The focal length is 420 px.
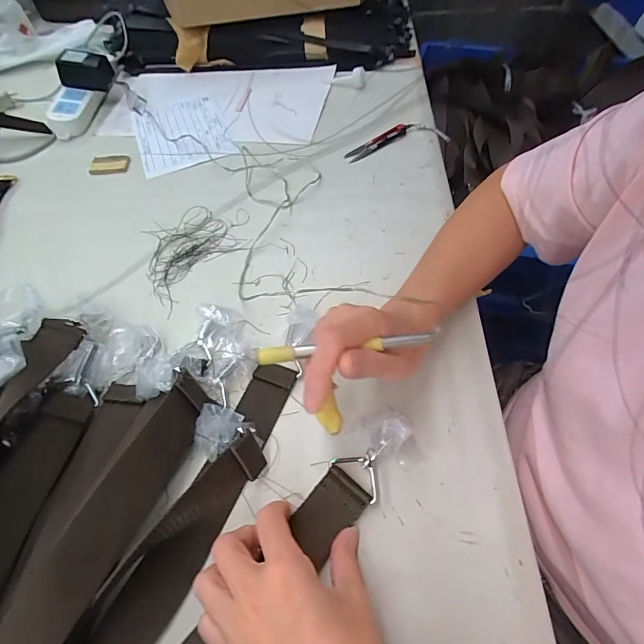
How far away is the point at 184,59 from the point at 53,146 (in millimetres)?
303

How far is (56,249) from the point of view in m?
0.56

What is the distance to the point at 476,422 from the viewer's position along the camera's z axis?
0.36 m

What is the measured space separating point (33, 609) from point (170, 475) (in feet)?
0.38

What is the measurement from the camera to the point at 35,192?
60.6cm

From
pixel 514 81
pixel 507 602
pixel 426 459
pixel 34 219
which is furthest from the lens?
pixel 514 81

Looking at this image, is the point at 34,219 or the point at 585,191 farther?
the point at 34,219

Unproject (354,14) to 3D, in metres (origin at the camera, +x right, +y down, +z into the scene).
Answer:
(0.060, -0.577, 0.790)

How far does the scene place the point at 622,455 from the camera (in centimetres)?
26.6

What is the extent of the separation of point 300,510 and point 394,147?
51.2 centimetres

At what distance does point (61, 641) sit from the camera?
23.4 cm

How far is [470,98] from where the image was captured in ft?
3.63

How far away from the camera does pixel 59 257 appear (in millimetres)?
559

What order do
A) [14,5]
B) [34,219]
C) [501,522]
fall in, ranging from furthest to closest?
[14,5]
[34,219]
[501,522]

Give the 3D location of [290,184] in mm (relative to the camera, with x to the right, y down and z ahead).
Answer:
(-43, -189, 579)

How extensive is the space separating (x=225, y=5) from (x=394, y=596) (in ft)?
3.14

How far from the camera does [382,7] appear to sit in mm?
831

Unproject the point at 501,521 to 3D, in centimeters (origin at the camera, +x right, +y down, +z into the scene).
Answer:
(13.3, 14.7, 31.1)

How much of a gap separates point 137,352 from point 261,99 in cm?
53.0

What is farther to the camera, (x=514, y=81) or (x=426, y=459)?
(x=514, y=81)

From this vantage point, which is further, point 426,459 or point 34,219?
point 34,219

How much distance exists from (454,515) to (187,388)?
9.14 inches

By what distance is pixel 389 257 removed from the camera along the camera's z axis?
1.595 feet
